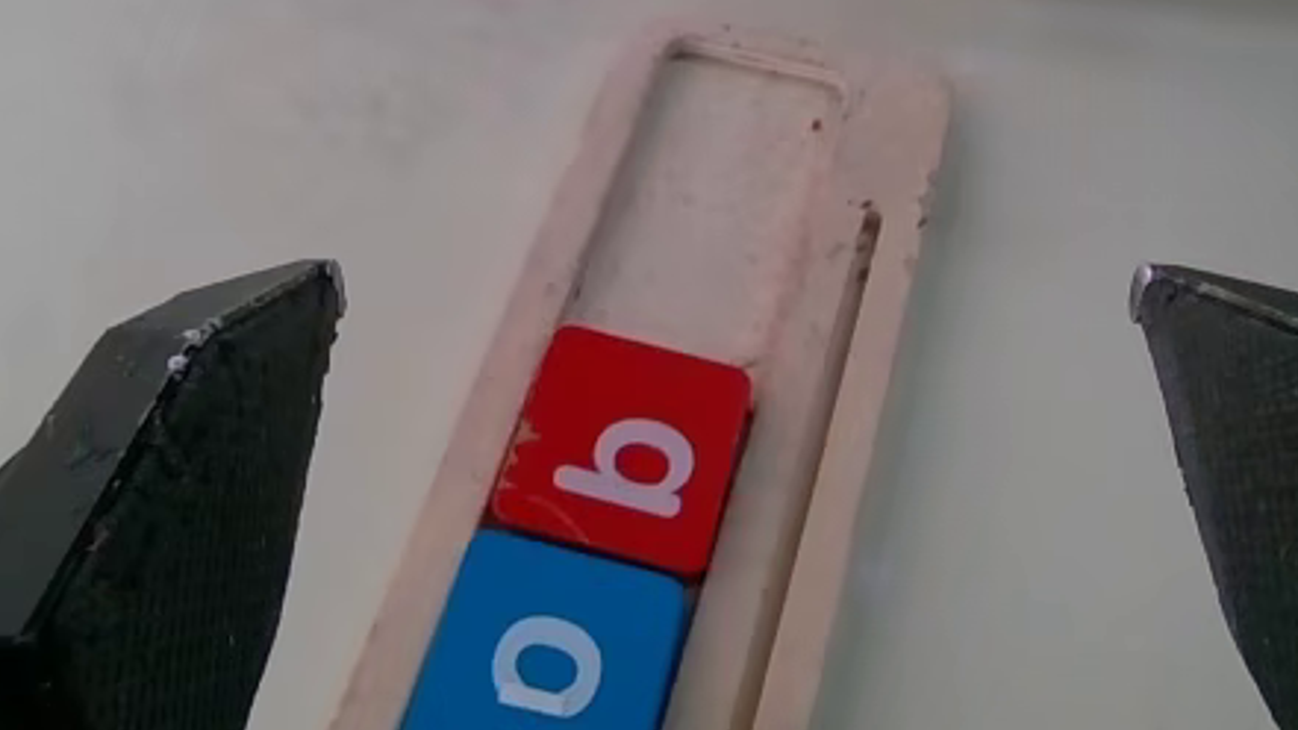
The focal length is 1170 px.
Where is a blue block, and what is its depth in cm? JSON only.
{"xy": [548, 675], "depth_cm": 15.0}
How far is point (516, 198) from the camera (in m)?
0.20
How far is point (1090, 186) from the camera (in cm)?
19.5
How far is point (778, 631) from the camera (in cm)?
15.7
